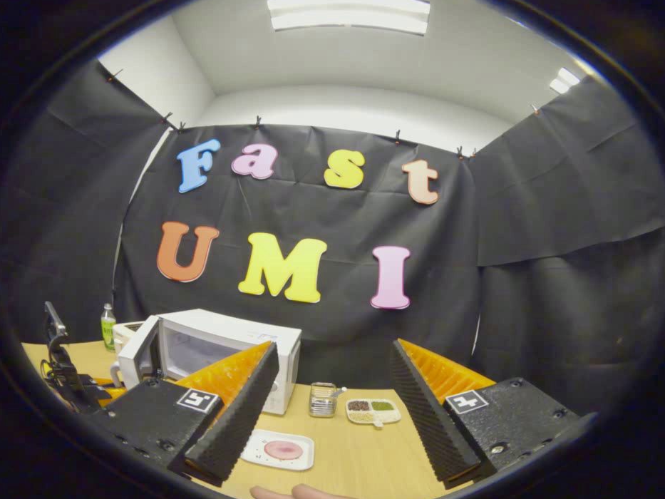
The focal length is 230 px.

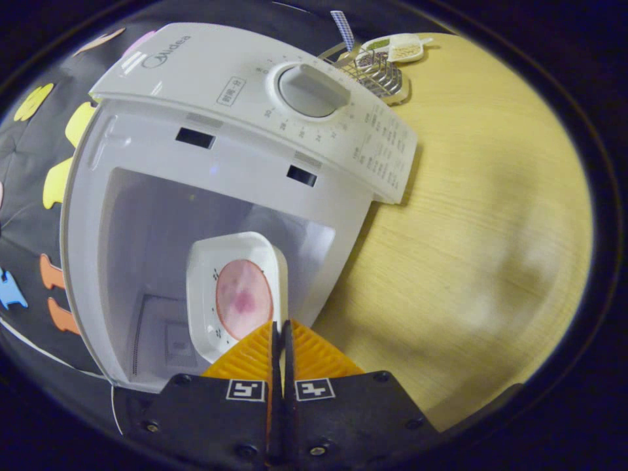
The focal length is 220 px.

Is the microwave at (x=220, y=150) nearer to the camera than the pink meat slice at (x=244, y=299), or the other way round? microwave
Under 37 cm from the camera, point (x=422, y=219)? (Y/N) Y
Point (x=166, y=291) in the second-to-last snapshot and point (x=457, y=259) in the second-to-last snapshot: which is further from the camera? point (x=457, y=259) in the second-to-last snapshot
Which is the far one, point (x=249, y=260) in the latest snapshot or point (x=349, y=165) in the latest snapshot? point (x=249, y=260) in the latest snapshot
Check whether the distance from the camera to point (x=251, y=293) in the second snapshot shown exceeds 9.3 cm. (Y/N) Y
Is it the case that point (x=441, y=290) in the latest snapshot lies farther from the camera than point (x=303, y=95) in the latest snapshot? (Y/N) Y
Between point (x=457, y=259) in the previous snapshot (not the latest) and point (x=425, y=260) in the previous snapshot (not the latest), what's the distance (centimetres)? 18.5
